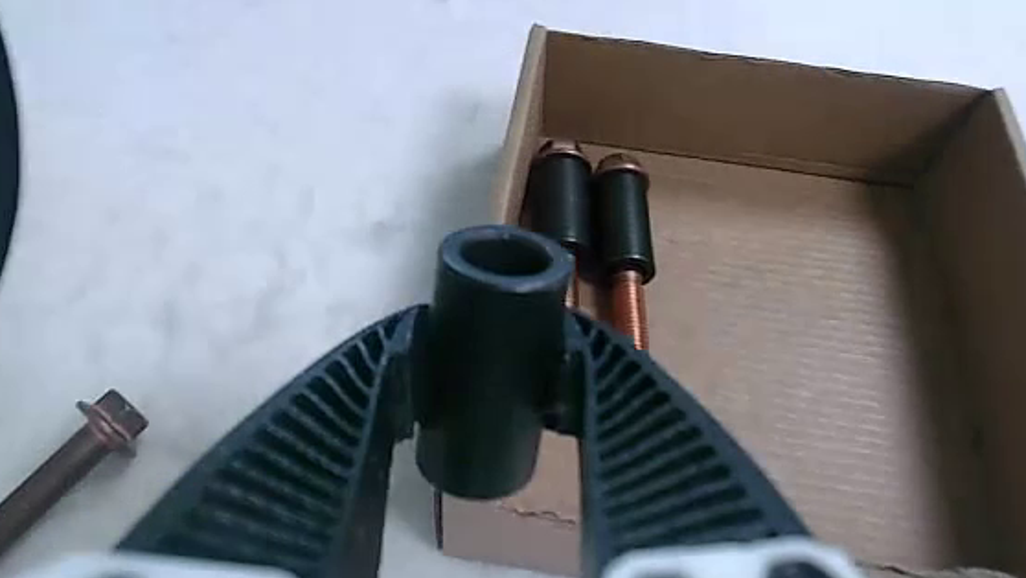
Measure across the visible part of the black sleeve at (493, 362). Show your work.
Real size ≈ 4.3 cm
Opposite edges: (489, 500), (497, 226)
Size in pixels = √((497 − 489)² + (500 − 226)²) = 274 px
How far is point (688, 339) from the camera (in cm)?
25.5
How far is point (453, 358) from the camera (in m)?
0.120
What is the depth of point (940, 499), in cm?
22.9
